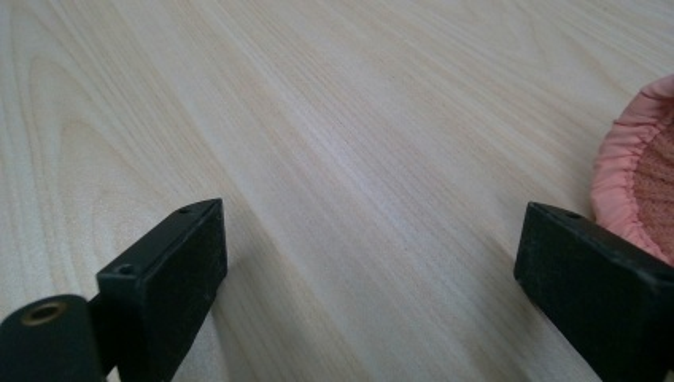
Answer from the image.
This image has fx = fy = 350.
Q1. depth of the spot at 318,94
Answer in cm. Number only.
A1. 13.3

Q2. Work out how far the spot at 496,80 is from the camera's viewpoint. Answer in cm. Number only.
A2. 13.6

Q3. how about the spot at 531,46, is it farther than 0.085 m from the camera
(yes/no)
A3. yes

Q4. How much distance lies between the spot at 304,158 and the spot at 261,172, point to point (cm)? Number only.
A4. 1.5

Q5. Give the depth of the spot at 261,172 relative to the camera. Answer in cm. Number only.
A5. 11.7

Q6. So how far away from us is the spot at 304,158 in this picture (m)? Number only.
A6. 0.119

